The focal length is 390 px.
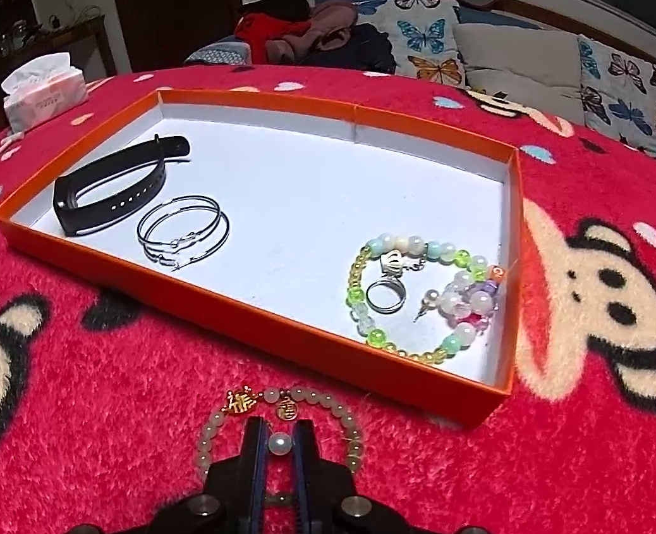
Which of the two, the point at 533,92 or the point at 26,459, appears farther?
the point at 533,92

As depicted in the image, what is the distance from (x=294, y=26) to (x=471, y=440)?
5.204 feet

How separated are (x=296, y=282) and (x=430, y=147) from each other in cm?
15.3

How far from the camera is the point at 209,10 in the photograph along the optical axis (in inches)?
75.22

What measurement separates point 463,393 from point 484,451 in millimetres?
31

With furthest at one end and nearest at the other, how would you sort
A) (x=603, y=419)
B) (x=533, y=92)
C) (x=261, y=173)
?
1. (x=533, y=92)
2. (x=261, y=173)
3. (x=603, y=419)

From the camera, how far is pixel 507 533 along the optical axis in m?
0.101

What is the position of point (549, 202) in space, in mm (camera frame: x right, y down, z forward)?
(157, -50, 242)

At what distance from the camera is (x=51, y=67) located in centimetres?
41.2

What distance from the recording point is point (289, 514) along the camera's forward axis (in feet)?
0.356

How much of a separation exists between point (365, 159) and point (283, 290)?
133 mm

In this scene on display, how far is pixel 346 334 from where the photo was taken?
0.531 feet

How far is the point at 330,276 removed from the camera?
0.185 meters

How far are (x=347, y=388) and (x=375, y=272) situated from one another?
0.207 feet

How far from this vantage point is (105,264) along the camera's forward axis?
0.155 m

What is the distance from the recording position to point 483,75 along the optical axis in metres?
1.431

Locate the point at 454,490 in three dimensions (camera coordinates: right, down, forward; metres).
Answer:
(0.047, 0.076, 0.115)

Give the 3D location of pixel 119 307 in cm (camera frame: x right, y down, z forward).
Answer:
(-10.2, 1.8, 17.1)

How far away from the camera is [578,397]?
5.51 inches

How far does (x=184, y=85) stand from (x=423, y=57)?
1.347 m

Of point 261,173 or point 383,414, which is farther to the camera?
point 261,173

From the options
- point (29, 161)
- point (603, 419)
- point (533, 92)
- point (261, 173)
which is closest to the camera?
point (603, 419)
